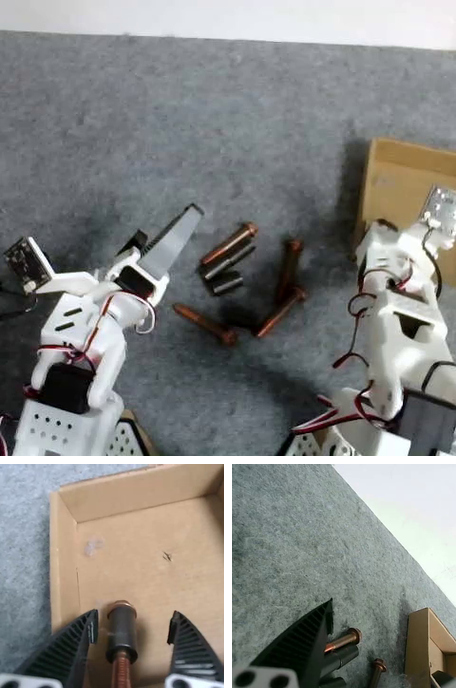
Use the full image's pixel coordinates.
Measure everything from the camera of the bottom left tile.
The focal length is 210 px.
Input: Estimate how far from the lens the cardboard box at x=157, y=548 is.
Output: approx. 17.9 cm
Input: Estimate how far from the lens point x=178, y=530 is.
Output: approx. 18.4 cm
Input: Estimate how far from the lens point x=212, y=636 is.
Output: approx. 14.0 cm
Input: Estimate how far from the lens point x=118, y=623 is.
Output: approx. 12.5 cm
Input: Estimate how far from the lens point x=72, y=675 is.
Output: approx. 8.0 cm
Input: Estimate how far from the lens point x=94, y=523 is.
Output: approx. 20.1 cm
